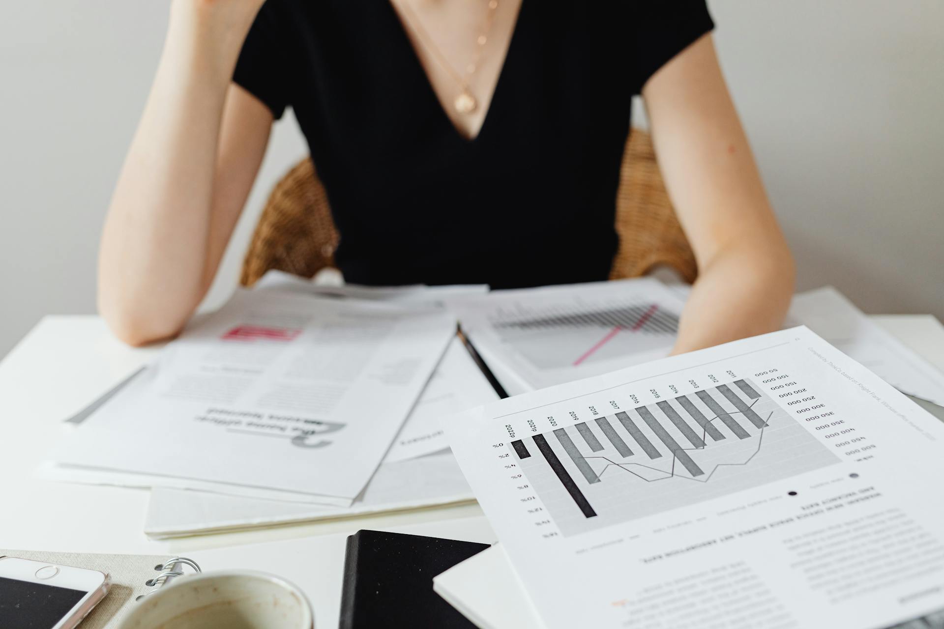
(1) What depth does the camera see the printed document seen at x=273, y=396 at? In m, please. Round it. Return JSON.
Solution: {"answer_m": 0.70}
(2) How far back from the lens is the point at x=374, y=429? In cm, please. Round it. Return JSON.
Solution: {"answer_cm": 65}
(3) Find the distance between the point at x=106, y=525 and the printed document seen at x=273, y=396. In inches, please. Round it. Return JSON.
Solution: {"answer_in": 6}
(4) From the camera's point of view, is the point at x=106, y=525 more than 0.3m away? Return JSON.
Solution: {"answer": true}
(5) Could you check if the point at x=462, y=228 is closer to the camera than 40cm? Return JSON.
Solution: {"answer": false}
